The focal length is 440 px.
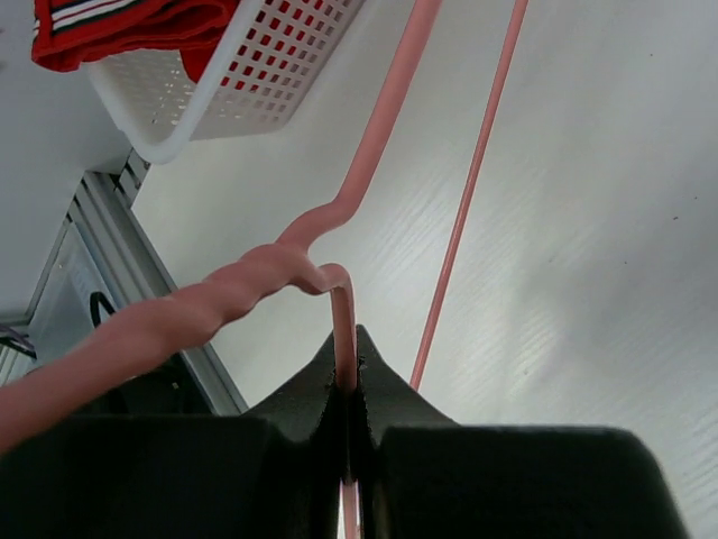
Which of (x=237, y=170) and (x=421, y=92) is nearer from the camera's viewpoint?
(x=421, y=92)

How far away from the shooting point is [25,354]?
2.131 feet

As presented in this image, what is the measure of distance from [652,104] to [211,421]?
0.837 ft

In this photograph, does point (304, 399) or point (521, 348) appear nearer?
point (304, 399)

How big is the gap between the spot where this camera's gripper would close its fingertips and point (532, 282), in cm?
14.5

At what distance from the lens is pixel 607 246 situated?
228 millimetres

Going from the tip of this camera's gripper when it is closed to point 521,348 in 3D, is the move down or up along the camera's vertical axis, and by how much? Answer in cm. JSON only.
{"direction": "down", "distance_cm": 2.4}

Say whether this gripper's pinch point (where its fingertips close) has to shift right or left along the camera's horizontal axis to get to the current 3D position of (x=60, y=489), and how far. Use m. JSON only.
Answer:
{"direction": "left", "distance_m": 0.017}

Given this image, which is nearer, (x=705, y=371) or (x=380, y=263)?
(x=705, y=371)

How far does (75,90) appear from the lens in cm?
46.5

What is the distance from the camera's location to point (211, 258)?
16.22 inches

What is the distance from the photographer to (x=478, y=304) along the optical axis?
0.881ft

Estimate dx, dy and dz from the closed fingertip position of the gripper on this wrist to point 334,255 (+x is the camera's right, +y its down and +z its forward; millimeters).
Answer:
(-14, -33, 180)

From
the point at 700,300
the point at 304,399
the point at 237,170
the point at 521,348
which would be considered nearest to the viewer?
the point at 304,399

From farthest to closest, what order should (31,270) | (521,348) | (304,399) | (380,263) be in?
(31,270), (380,263), (521,348), (304,399)

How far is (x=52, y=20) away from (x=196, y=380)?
30.6 cm

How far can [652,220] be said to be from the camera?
216 mm

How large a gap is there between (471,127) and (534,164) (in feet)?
0.148

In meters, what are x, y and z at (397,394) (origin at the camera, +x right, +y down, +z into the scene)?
(0.008, 0.025, 0.090)

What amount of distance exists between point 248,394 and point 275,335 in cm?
6.8

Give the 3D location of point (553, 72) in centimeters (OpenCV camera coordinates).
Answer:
(10.6, -11.0, 23.8)

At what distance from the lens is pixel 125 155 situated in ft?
1.777

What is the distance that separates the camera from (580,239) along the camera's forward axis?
23.5 centimetres

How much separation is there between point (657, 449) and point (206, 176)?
39.3cm

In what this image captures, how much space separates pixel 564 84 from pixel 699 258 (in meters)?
0.111

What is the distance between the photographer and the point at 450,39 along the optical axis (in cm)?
27.0

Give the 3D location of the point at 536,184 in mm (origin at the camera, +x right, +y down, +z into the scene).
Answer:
(100, -50, 246)
